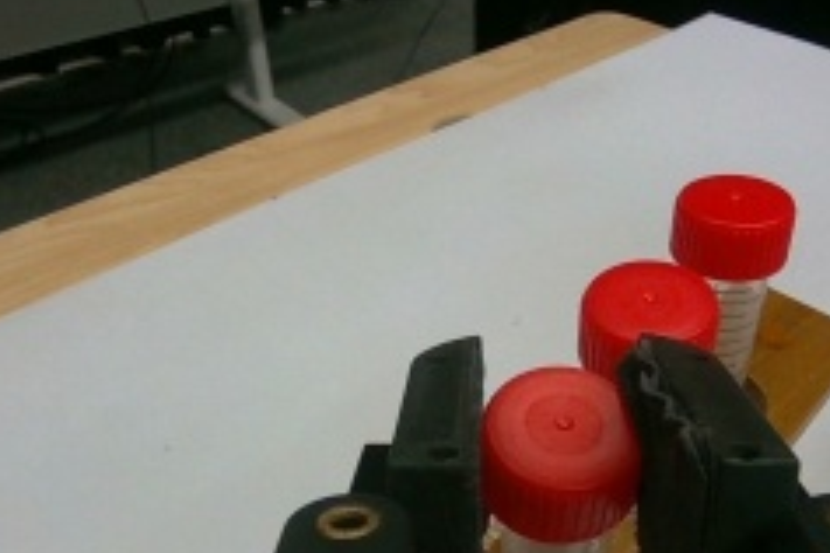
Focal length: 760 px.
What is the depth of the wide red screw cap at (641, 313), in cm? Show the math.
True size ~ 1.8 cm
Edge pixels: (581, 334), (710, 291)
Size in the image = sqrt((710 - 581)**2 + (334 - 291)**2) = 136 px
Distance from the camera = focal length * true size / size in the image = 760 * 1.8 / 136 = 10.1 cm
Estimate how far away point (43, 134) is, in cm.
168.7
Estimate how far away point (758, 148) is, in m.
0.429
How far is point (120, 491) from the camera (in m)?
0.246
